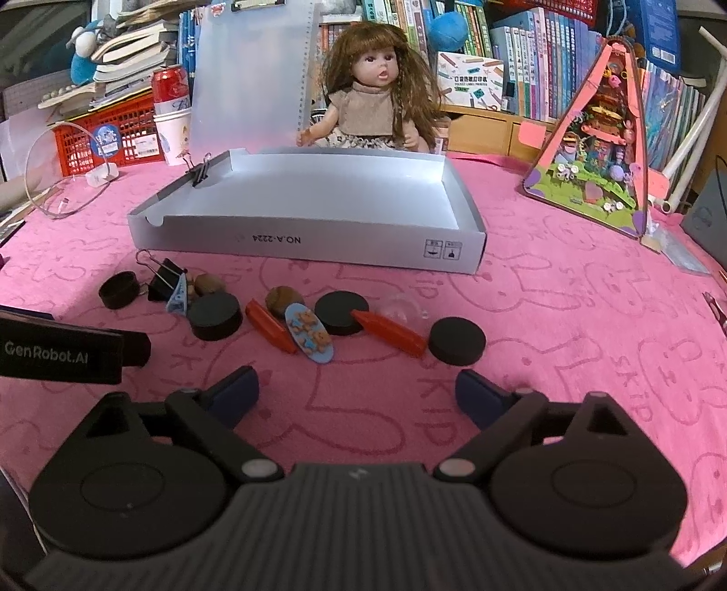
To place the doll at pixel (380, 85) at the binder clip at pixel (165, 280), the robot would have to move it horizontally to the left in the image.
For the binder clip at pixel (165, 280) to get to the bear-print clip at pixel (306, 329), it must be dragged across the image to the right.
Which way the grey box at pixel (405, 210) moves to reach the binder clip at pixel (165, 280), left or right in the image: left.
